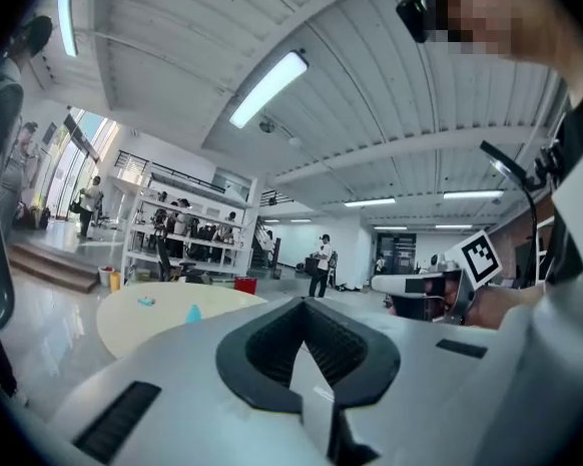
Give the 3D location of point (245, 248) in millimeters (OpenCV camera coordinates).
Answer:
(-910, 303, 2960)

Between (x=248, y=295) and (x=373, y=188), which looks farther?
(x=373, y=188)

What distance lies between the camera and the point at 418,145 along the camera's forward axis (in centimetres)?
143.3

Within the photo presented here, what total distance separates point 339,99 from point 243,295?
2229 mm

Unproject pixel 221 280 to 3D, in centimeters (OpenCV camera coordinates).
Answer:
(-121.2, 82.4, 246.9)

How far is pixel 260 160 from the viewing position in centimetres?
303.4

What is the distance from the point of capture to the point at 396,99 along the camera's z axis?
1.080m

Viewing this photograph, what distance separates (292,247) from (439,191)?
546.2cm

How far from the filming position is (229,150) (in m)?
2.809

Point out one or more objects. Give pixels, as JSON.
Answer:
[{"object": "table", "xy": [147, 313]}]

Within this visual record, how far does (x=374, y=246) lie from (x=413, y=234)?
164.0 cm

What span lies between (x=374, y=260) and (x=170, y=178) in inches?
261.49

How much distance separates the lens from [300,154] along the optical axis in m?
2.595

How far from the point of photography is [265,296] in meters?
3.508

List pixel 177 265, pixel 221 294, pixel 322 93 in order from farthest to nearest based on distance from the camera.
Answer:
pixel 177 265 → pixel 322 93 → pixel 221 294

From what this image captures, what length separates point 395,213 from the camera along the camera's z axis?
14.714ft

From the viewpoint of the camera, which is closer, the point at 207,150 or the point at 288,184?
the point at 207,150

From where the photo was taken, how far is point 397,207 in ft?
13.084
